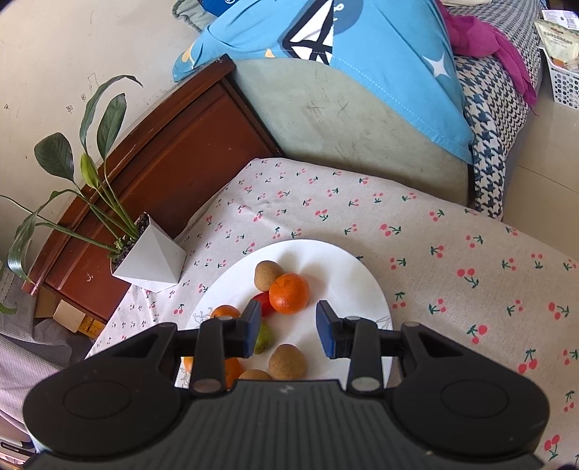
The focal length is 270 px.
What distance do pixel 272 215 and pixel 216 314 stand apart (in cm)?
14.0

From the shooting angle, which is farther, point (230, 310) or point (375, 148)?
point (375, 148)

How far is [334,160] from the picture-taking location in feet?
1.225

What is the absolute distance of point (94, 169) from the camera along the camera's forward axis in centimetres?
25.1

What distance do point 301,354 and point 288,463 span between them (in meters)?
0.152

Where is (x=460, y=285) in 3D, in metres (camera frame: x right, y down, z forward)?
(0.123, 0.030, 0.159)

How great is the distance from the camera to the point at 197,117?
36.4 centimetres

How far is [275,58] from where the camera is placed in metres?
0.263

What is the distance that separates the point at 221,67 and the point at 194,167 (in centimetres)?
16.6

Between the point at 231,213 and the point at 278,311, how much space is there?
20.6cm

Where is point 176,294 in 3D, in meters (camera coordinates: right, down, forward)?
(-0.147, 0.069, 0.339)

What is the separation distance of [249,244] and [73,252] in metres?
0.288

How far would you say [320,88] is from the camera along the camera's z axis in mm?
262

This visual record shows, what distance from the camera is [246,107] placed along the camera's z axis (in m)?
0.405

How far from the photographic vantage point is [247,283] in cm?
26.2

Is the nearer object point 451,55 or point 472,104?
point 451,55

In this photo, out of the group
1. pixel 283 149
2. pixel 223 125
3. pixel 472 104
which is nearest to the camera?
pixel 472 104

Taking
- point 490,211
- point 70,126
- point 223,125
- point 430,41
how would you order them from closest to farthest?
1. point 430,41
2. point 490,211
3. point 223,125
4. point 70,126

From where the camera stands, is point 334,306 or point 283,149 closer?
point 334,306

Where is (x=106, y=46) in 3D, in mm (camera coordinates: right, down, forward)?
(-496, -543, 466)

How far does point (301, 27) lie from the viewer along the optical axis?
196 millimetres

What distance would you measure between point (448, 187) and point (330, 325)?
0.236 meters

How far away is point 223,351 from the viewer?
0.240ft
